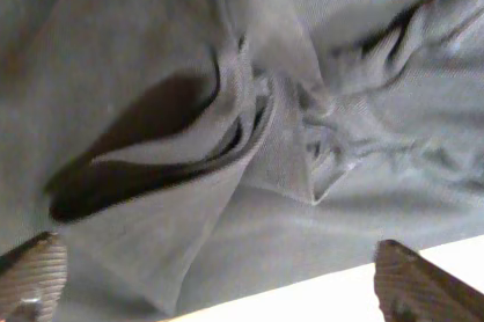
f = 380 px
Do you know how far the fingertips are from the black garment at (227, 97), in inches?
The black garment at (227, 97) is 2.8 inches away.
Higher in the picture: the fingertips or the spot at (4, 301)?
The fingertips are higher in the picture.
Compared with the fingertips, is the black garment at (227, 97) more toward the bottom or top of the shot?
The black garment at (227, 97) is closer to the top edge than the fingertips.
